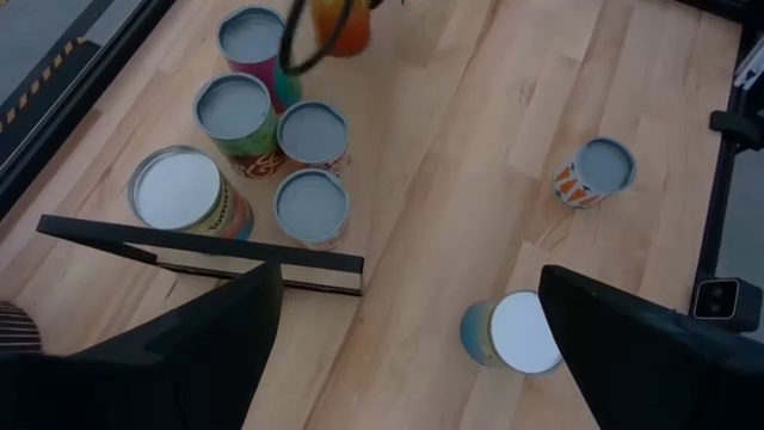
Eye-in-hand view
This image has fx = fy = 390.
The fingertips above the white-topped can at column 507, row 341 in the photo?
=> Yes.
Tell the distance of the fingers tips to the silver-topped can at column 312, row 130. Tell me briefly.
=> Around 272 mm, I'd say.
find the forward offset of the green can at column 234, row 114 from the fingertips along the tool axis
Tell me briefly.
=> Close to 236 mm.
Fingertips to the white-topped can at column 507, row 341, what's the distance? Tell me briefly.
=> Distance is 234 mm.
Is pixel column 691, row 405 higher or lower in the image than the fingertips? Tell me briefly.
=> In the image, pixel column 691, row 405 appears lower than the fingertips.
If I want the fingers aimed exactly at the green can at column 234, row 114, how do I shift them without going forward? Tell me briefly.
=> Translate 137 mm to the left and 28 mm up.
